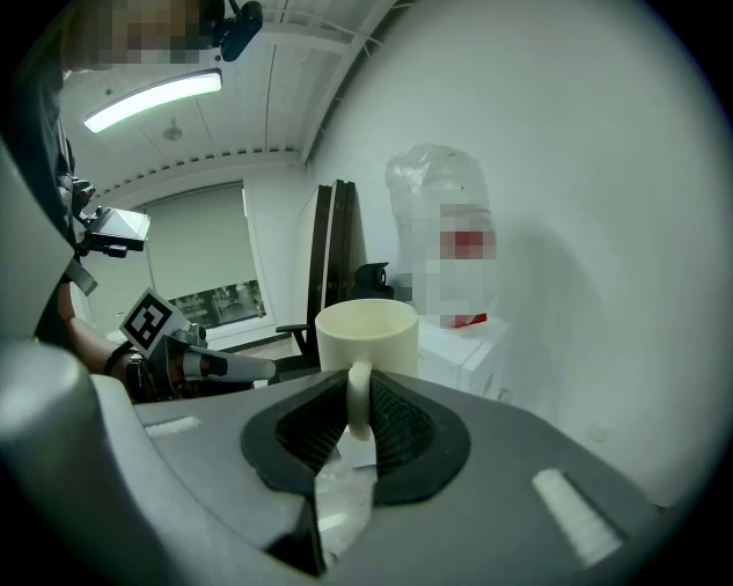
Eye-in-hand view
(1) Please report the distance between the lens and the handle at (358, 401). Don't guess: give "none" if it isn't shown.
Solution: The depth is 0.10 m.
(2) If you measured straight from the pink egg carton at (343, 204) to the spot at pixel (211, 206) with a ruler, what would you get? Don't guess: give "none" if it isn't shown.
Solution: none
